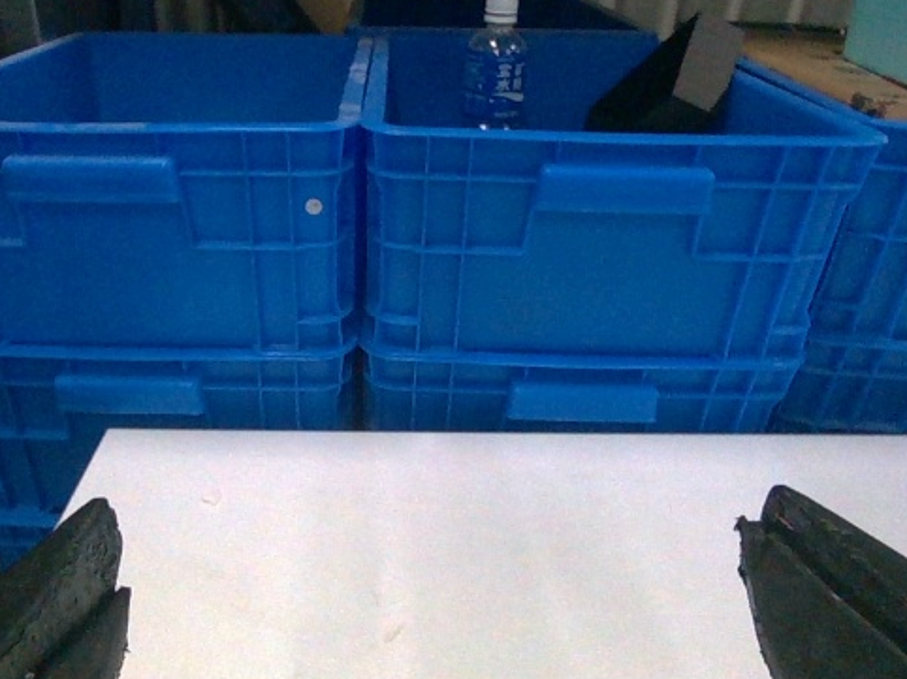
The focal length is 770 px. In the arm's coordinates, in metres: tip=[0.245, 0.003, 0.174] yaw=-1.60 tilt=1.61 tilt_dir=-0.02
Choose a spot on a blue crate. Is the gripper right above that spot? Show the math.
Blue crate: at (95, 189)
Where the gripper would land: below the image
Error right in the image ≈ -0.176 m
Error up in the image ≈ 0.368 m
Image right, in the arm's axes = (cos(yaw), sin(yaw)) = (cos(-1.60), sin(-1.60)) = (-0.029, -1.000)
Image up, in the arm's axes = (-sin(yaw), cos(yaw)) = (1.000, -0.029)
Move = error right × image right + error up × image up = -0.176 × (-0.029, -1.000) + 0.368 × (1.000, -0.029) = (0.373, 0.165) m
Target = tip + move = (0.245, 0.003) + (0.373, 0.165) = (0.618, 0.168) m
Distance to move = √(0.373² + 0.165²) = 0.408 m
Lined up (within 0.02 m)? 0.408 ≥ 0.02, so no
